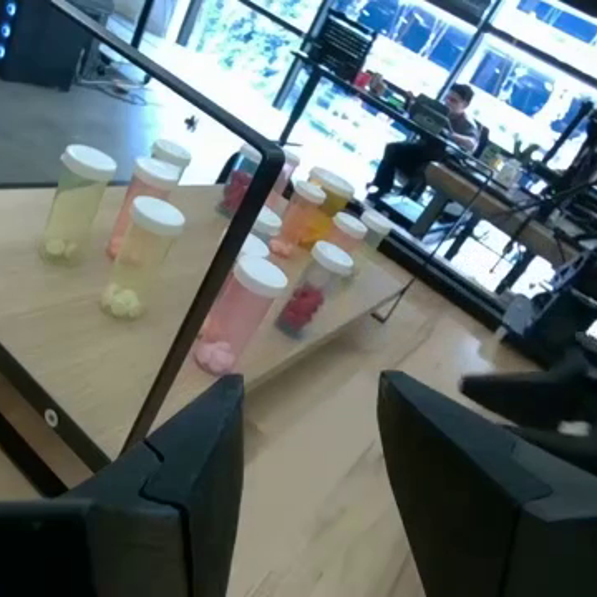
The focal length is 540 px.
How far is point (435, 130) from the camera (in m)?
3.04
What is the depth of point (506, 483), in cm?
6.2
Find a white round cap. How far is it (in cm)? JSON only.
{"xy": [332, 257], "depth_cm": 34.3}
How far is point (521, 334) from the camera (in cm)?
67.6
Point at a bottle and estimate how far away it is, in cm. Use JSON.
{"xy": [88, 171], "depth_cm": 28.2}
